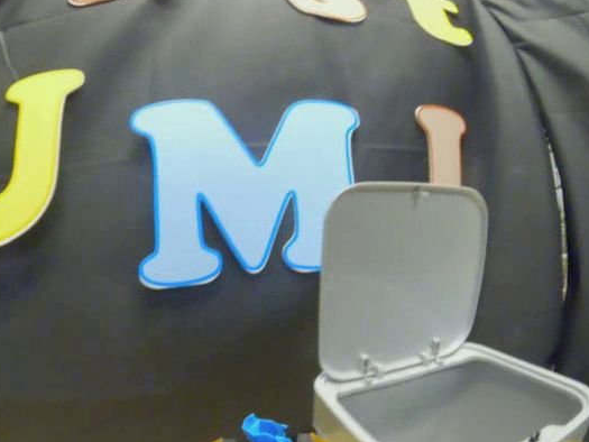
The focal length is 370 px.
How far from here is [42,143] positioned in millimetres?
431

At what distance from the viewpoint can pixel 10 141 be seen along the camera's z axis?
1.359 ft

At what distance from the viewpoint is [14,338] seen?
0.393m

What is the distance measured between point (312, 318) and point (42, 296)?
1.374 ft

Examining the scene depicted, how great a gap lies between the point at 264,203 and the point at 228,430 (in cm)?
42.6

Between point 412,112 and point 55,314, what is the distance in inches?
27.67

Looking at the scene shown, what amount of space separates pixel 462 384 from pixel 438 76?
24.67 inches

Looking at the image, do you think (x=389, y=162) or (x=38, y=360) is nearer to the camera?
(x=38, y=360)

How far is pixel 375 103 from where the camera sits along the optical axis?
59.1cm

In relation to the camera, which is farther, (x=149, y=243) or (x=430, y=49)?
(x=430, y=49)

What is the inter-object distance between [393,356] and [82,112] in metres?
0.569

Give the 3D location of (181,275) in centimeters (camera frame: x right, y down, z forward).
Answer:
(-16.2, 8.6, 48.9)

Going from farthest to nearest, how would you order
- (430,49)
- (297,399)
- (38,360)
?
1. (430,49)
2. (297,399)
3. (38,360)

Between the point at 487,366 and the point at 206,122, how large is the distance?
1.755 feet

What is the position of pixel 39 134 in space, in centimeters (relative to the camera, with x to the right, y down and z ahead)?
(-37.3, -17.0, 43.1)

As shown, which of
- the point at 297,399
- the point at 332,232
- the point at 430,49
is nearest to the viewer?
the point at 332,232

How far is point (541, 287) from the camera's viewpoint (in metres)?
0.646

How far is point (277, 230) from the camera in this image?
534 millimetres

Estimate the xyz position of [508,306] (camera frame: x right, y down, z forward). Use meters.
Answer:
(0.431, 0.170, 0.604)

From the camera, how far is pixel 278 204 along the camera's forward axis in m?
0.533

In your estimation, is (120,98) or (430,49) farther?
(430,49)

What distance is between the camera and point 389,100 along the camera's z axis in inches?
23.58

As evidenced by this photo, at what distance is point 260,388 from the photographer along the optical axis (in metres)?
0.509
